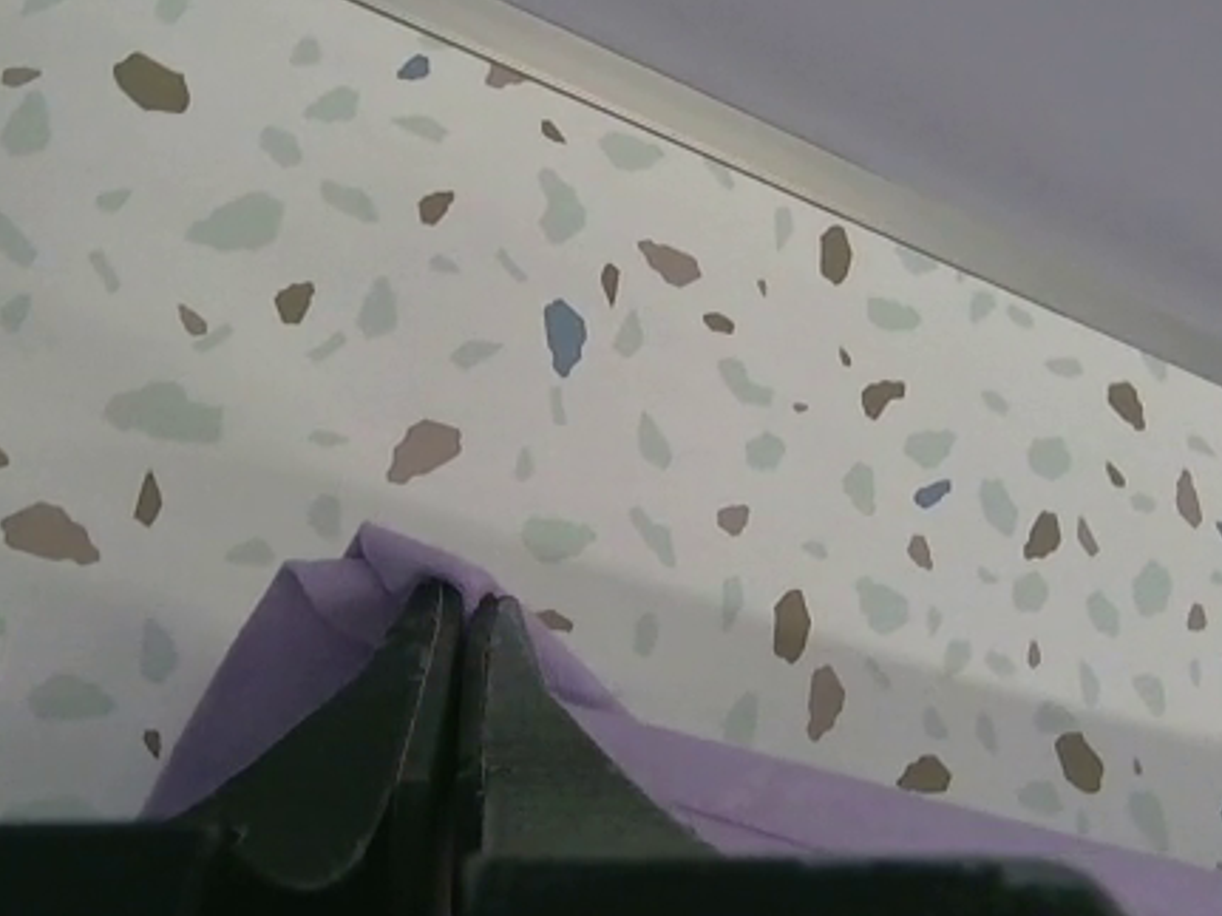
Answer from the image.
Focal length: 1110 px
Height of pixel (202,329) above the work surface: 0 mm
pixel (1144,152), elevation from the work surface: 51 mm
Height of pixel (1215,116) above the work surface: 74 mm
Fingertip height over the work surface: 119 mm
